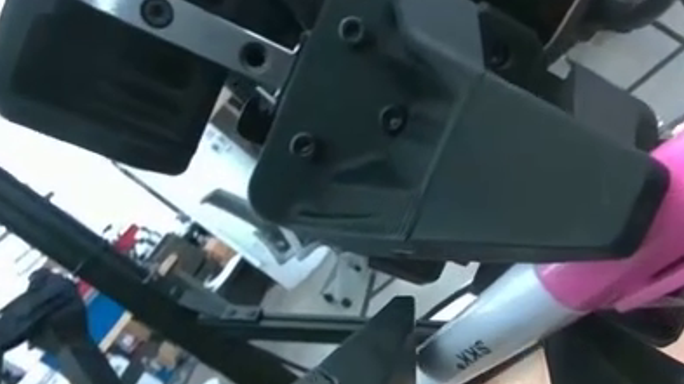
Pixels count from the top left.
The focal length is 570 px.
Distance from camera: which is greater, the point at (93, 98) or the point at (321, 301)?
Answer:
the point at (321, 301)
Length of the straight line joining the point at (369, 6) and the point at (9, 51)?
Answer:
6.8 cm
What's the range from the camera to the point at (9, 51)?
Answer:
11.6 cm
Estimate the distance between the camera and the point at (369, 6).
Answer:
11.1 cm
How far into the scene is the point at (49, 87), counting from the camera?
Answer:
12.4 cm
